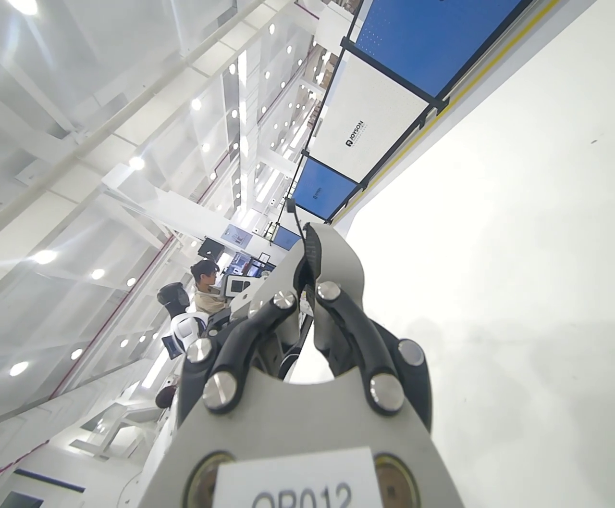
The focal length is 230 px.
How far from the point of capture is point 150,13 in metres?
3.37

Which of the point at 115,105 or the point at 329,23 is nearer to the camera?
the point at 115,105

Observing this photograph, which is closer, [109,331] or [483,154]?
[483,154]

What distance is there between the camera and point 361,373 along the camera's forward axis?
63 millimetres

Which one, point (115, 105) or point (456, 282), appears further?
point (115, 105)

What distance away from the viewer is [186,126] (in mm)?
4645

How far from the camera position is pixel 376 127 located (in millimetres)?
2448

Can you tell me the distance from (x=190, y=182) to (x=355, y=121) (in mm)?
4687

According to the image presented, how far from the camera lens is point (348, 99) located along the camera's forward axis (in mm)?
2308

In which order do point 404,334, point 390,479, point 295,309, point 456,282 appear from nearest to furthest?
1. point 390,479
2. point 295,309
3. point 456,282
4. point 404,334

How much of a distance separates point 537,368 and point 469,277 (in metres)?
0.10

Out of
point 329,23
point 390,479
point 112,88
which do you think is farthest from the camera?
point 329,23

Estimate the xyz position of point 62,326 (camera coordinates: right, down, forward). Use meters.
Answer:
(-4.910, 1.674, 4.147)

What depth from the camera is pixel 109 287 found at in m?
4.85

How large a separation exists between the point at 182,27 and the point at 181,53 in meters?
0.41

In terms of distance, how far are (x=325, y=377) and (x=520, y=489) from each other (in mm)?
308

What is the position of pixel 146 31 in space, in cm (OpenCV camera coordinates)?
(-268.3, -338.3, 344.9)

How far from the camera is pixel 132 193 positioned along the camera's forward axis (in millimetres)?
3753

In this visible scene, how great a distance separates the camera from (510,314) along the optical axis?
0.18 meters

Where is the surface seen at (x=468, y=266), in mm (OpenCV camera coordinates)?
(171, 27, 236)

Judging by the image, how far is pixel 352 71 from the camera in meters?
2.07

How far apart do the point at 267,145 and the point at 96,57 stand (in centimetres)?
375.0

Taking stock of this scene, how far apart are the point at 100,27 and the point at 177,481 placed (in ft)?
16.81
